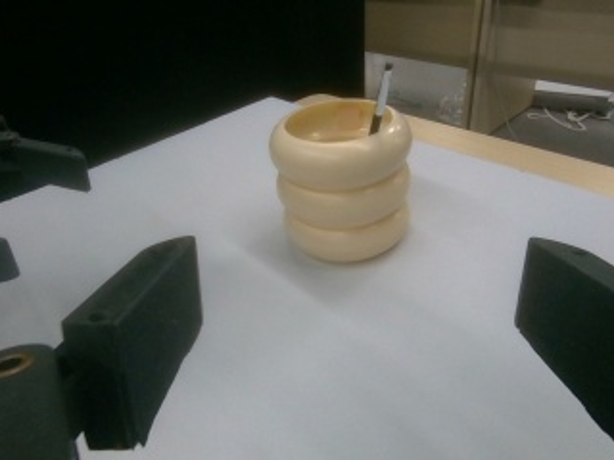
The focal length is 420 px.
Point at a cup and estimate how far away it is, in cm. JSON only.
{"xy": [342, 179], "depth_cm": 27.2}
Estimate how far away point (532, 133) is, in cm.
193.1
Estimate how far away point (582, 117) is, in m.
2.02
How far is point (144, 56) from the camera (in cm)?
99.3
